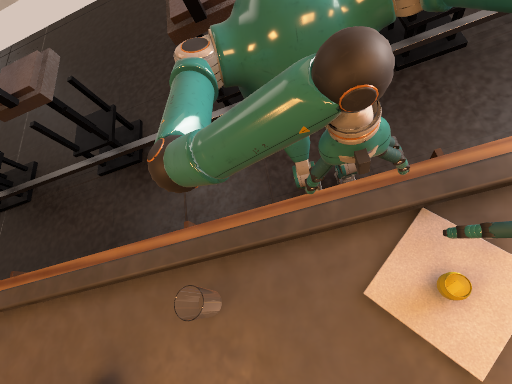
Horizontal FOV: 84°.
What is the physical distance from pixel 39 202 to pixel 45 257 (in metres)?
0.54

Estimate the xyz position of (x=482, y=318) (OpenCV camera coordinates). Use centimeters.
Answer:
(39.9, 22.3, 49.8)

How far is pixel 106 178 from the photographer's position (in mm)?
2271

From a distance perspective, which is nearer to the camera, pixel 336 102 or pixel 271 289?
pixel 336 102

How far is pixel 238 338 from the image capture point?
624 mm

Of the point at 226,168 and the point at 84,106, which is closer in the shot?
the point at 226,168

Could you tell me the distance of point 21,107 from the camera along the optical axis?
158.4cm

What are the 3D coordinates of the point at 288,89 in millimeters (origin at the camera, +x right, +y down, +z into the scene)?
(30, -96, 265)

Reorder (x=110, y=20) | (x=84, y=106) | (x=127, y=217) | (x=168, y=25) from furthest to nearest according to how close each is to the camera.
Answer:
(x=110, y=20) > (x=84, y=106) > (x=127, y=217) > (x=168, y=25)

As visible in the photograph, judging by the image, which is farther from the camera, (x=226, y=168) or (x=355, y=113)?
(x=226, y=168)

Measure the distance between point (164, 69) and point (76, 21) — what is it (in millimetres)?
1852

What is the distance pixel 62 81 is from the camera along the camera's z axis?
300.9 centimetres

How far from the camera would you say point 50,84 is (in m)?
1.60

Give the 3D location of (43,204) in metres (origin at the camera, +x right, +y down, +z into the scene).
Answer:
(-1.803, 0.106, 2.399)

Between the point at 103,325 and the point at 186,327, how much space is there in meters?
0.25

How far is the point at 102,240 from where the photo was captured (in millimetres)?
2054

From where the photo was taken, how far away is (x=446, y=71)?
5.525ft

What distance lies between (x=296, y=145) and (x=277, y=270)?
1.995ft

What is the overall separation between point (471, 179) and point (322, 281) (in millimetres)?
361

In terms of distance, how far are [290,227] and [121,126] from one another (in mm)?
2211

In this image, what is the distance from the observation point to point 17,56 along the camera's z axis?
3.56 metres

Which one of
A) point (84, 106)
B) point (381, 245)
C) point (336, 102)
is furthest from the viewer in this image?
point (84, 106)

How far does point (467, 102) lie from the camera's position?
5.181ft
